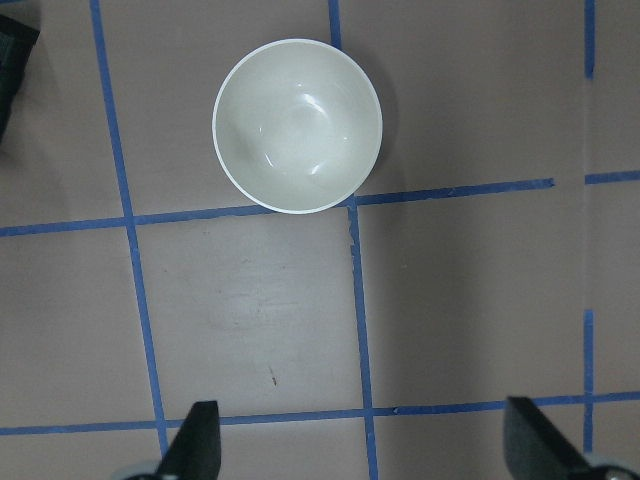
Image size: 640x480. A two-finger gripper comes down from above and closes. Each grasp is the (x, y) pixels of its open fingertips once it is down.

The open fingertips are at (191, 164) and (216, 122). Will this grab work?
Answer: No

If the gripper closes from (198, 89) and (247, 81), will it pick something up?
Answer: No

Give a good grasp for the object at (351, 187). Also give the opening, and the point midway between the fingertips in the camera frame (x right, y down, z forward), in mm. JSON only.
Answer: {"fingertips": [[222, 71], [280, 107]], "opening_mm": 66, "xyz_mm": [-71, -146, 450]}

